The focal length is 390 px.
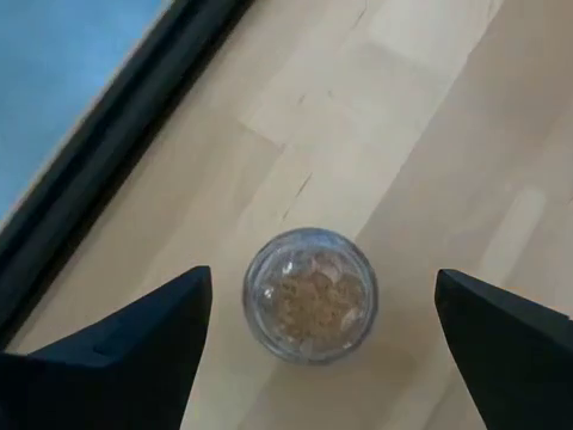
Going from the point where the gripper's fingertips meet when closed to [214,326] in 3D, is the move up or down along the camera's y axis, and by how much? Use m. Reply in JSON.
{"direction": "down", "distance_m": 0.027}

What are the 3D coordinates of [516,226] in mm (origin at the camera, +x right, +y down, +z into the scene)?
(99, 5, 168)

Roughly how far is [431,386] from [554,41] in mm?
169

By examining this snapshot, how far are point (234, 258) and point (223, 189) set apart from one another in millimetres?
32

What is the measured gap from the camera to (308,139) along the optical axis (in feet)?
0.58

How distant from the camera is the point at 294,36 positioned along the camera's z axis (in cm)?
18.8

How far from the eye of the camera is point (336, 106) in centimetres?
18.1

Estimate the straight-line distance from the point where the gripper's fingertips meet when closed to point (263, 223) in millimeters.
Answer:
66

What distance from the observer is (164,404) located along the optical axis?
7.5cm

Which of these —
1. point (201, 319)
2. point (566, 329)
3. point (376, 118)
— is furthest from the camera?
point (376, 118)

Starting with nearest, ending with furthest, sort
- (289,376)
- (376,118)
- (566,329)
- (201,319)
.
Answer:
1. (566,329)
2. (201,319)
3. (289,376)
4. (376,118)

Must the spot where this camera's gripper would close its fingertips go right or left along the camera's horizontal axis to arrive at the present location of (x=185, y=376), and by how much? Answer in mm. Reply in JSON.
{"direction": "left", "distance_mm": 31}

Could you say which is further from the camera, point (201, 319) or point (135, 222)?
point (135, 222)

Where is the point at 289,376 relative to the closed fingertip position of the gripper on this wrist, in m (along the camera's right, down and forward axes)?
(-0.007, 0.047, 0.049)

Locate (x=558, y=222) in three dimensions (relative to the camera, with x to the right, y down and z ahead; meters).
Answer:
(0.117, 0.003, 0.168)

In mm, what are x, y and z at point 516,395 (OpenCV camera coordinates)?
(44, 35, 75)

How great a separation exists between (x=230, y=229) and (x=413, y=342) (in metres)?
0.09

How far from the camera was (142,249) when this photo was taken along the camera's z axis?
0.17 meters

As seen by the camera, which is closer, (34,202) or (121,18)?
(34,202)

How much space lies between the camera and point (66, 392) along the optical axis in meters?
0.05

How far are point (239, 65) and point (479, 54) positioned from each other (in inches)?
4.48

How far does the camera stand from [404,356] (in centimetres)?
15.9

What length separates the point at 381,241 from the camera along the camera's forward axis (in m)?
0.17

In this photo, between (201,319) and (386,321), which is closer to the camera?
(201,319)

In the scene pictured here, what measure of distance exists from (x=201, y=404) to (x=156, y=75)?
0.14 meters

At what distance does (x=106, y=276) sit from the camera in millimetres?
168

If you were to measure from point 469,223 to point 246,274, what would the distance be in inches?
3.90
